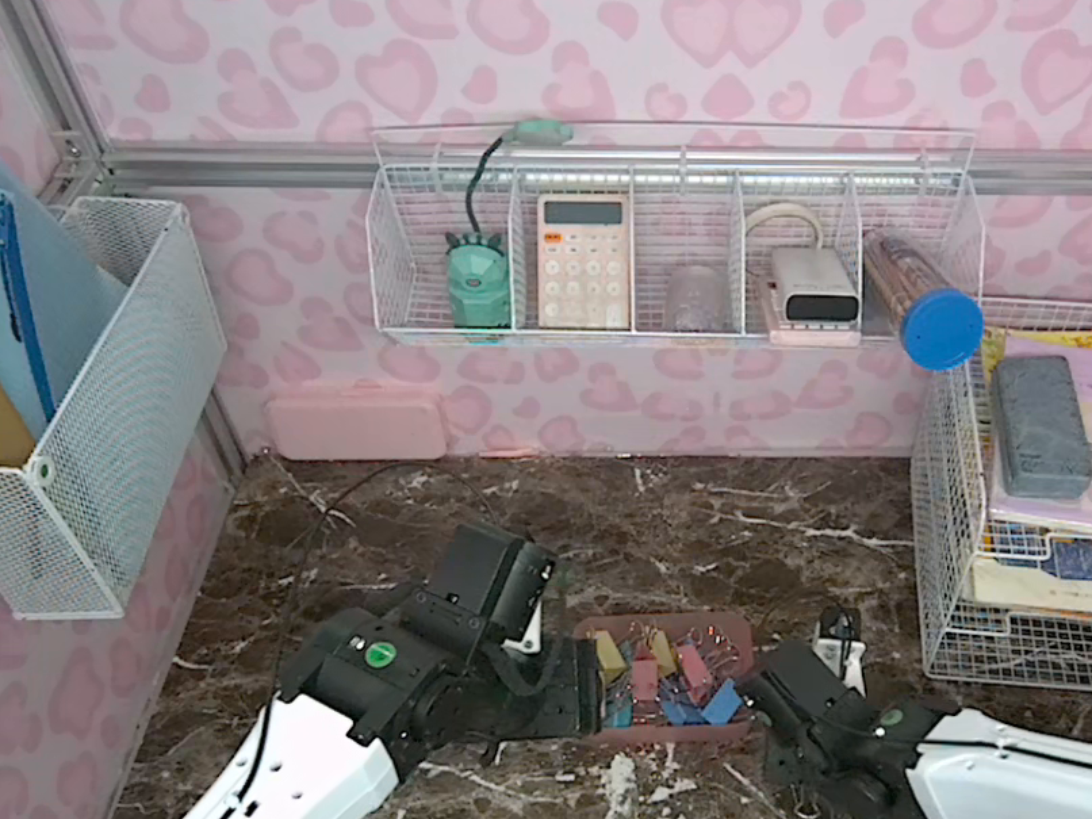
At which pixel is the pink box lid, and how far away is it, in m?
(302, 425), 1.205 m
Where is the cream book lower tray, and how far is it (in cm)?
(1089, 582), 88.9 cm
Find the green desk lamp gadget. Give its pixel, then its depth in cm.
(481, 264), 92.0 cm
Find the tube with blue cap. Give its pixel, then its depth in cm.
(941, 329), 84.5 cm
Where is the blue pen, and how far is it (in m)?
(11, 251), 0.662 m
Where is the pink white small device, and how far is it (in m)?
(811, 297), 0.902 m
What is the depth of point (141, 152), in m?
0.96
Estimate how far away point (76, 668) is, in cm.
96.7
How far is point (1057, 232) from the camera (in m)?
1.04
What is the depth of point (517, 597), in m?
0.59
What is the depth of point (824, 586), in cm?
110.8
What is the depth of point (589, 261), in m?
0.97
